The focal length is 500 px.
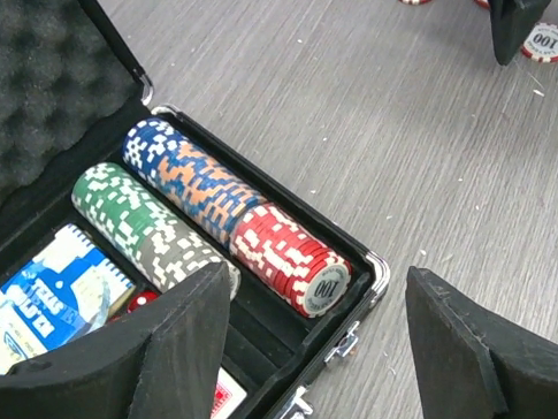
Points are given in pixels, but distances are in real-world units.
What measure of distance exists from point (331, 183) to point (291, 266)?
94 millimetres

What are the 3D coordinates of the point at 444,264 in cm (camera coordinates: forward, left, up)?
(31.0, -10.7, -3.5)

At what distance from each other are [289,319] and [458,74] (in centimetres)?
23.2

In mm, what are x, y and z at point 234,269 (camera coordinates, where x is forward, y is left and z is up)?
(297, 26, -36)

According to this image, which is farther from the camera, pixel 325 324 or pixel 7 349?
pixel 7 349

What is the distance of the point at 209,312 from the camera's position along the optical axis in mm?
125

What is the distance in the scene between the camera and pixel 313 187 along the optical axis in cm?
35.2

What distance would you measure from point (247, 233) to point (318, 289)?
0.170 ft

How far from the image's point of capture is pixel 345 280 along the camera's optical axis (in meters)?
0.29

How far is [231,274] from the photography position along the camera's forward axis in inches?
11.78

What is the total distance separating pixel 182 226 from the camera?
308 mm

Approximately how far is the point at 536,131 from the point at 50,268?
339 millimetres

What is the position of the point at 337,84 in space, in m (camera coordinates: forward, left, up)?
(0.391, -0.047, 0.098)

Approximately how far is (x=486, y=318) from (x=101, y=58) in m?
0.31

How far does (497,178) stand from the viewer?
33.1 cm

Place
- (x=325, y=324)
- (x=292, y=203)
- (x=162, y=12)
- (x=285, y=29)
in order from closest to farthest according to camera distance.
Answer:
(x=325, y=324) → (x=292, y=203) → (x=285, y=29) → (x=162, y=12)

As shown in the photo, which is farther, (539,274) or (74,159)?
(74,159)

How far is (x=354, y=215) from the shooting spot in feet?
1.10

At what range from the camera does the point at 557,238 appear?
0.30 meters

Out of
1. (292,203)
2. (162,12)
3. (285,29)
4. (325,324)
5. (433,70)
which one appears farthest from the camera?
(162,12)

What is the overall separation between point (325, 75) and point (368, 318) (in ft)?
0.65

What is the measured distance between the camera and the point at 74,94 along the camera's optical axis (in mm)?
335

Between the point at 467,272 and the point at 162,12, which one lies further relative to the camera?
the point at 162,12
